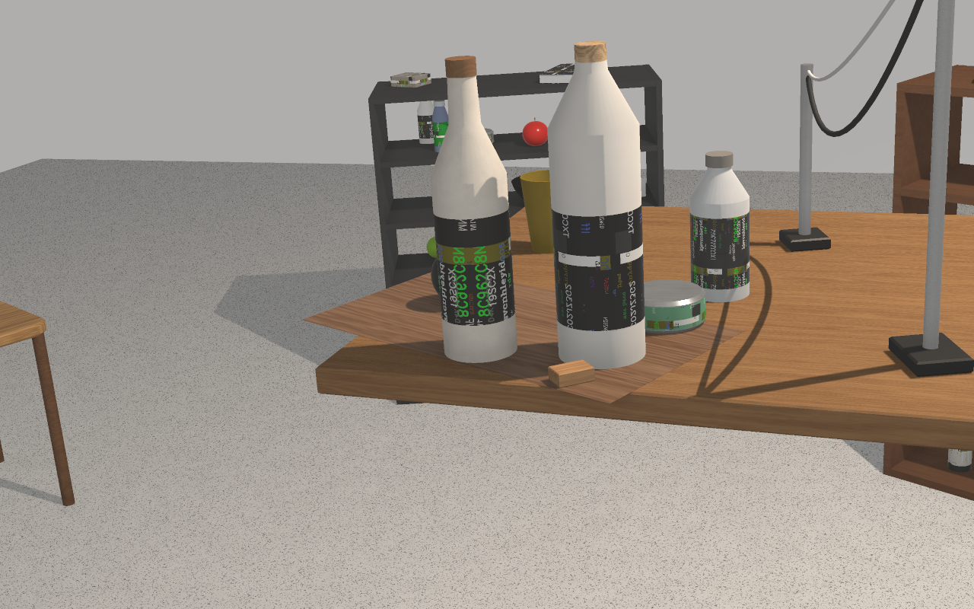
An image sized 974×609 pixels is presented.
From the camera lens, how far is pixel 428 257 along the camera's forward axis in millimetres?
3645

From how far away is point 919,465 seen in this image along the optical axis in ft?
9.66

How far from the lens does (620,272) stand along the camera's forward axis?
1.24 metres

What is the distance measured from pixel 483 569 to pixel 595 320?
1.52 meters

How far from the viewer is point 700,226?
1420 mm

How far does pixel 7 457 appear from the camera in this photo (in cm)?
336.7

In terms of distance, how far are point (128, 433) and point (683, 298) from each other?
244.2cm

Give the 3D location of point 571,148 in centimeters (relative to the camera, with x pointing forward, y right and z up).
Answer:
(120.5, 7.9, 14.5)

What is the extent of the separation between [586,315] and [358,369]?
0.24m

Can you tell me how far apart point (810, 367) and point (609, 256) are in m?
0.22

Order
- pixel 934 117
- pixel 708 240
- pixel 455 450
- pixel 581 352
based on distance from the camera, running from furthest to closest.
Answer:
pixel 455 450 > pixel 708 240 > pixel 581 352 > pixel 934 117

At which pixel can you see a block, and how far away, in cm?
[571, 373], 122.9 cm

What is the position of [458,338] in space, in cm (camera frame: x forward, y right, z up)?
(130.5, -2.9, -3.4)

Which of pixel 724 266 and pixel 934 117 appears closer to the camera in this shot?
pixel 934 117

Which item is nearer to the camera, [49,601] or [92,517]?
[49,601]

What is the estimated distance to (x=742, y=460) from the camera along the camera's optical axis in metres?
3.07

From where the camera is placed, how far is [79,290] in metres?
4.77

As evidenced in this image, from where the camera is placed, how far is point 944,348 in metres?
1.22
